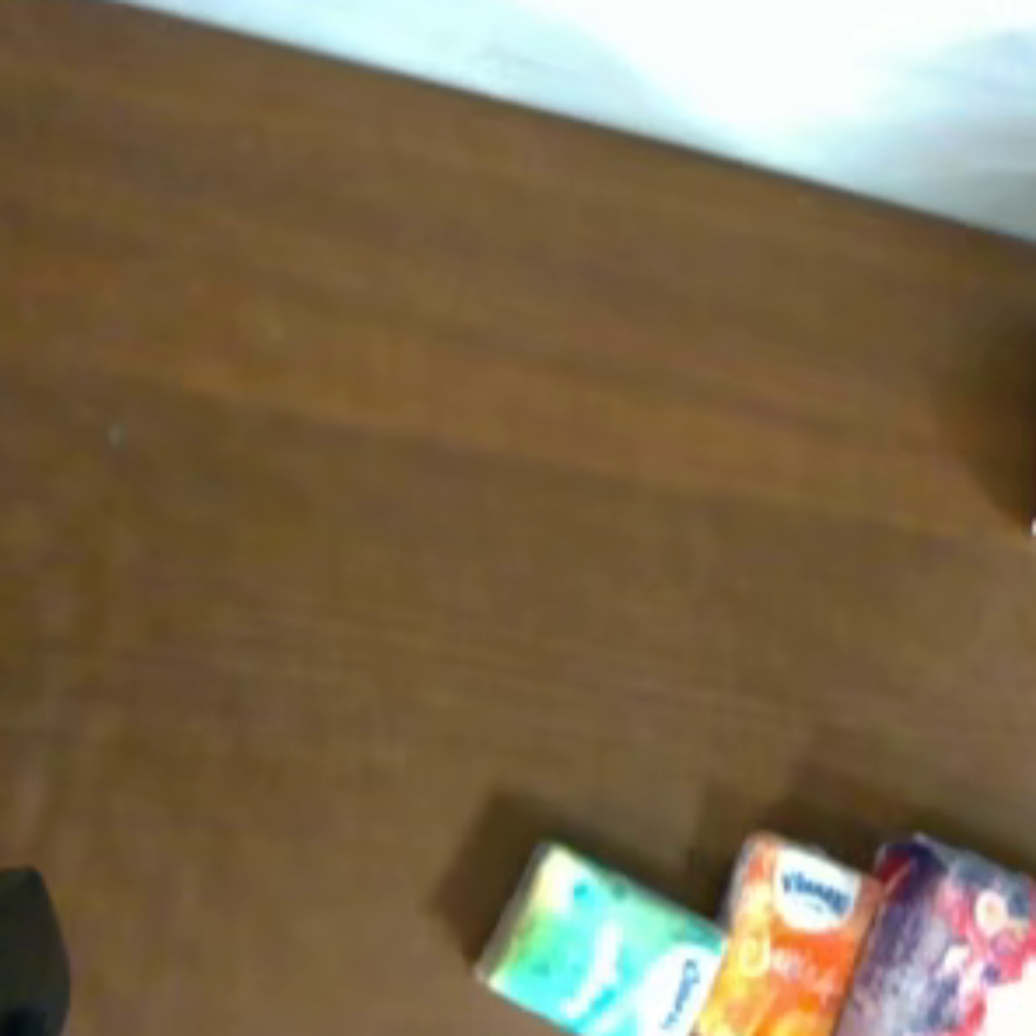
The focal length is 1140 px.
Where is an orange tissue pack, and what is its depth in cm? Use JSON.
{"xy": [806, 904], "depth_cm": 42.3}
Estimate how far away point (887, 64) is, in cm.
43.1
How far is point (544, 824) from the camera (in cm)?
42.8
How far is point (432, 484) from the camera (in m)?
0.441
